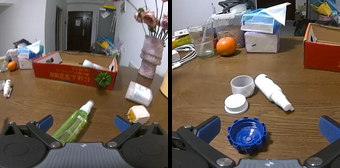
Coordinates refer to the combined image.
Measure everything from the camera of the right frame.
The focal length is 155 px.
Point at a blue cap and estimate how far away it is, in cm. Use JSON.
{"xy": [247, 137], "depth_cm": 20.6}
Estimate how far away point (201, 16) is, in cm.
254.3
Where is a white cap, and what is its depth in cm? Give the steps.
Location: (236, 103)
Edge pixels: (224, 104), (248, 104)
Span in the image = 248 − 224 = 24 px
Actual span ≈ 4.1 cm
Distance = focal length × actual span / span in the image = 155 × 4.1 / 24 = 26.5 cm
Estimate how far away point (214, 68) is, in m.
0.406
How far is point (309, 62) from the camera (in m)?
0.372
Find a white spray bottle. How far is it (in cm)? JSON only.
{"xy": [272, 91], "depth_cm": 26.9}
